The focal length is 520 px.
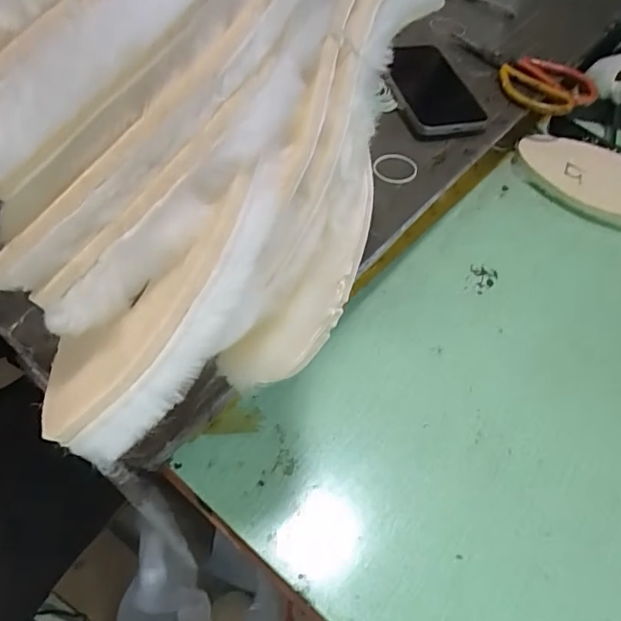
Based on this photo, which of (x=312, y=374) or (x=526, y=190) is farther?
(x=526, y=190)

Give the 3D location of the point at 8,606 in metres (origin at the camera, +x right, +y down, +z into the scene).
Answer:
(-0.231, 0.227, 0.399)

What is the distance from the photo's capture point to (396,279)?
0.467 meters

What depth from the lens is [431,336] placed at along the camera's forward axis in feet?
1.416

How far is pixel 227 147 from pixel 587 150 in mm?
520

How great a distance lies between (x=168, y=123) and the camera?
175 millimetres

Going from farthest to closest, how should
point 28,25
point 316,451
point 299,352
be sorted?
point 316,451 → point 299,352 → point 28,25

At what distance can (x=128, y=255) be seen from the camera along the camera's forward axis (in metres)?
0.187

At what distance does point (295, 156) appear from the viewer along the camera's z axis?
20.7 cm

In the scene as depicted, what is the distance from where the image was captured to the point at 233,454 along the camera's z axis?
36.2cm

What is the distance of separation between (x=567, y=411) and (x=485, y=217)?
20.9cm

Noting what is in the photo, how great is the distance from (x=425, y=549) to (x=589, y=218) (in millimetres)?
385

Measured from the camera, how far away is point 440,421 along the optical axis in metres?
0.389

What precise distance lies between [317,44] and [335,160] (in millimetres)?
46

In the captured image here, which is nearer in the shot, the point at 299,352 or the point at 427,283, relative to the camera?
the point at 299,352

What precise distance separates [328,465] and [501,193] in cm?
35.3

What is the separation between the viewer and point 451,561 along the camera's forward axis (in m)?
0.331

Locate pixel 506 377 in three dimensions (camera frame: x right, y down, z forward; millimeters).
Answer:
(158, 54, 420)

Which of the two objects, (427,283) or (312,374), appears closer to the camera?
(312,374)

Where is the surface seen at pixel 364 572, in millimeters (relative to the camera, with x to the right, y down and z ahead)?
(33, 163, 324)

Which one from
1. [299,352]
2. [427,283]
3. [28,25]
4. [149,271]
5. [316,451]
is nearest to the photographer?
[28,25]

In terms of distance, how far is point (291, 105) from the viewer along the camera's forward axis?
0.673 feet

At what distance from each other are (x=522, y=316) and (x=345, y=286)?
281 mm
